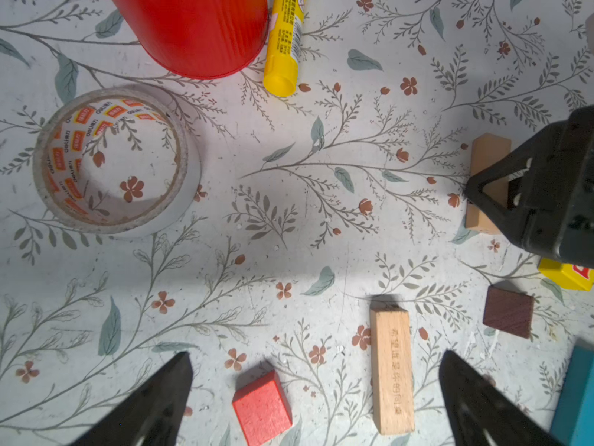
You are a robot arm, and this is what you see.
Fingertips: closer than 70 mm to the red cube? no
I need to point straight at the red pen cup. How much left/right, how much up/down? left by 71 mm; up by 116 mm
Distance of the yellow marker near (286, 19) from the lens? 186 mm
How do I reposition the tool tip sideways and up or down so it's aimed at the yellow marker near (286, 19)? left by 18 mm; up by 131 mm
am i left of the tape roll no
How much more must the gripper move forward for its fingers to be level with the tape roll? 122 mm
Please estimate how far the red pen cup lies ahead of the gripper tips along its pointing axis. 140 mm
